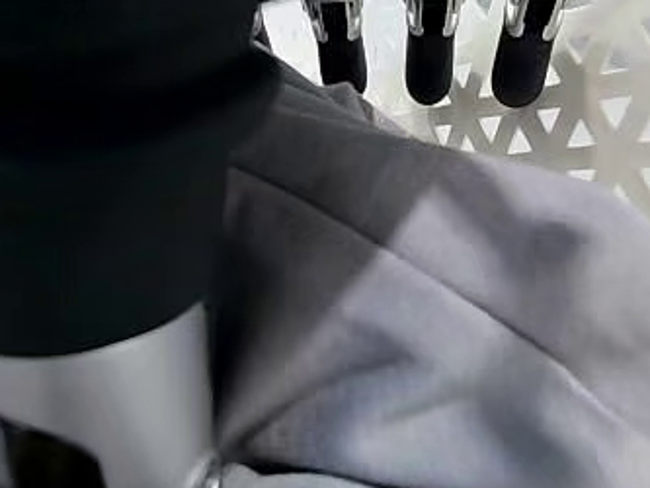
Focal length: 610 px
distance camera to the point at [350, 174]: 4 in.
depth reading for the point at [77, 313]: 3 in.
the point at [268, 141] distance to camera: 4 in.
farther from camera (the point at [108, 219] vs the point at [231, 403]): The point at [231, 403].
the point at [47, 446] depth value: 3 in.
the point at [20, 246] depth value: 3 in.
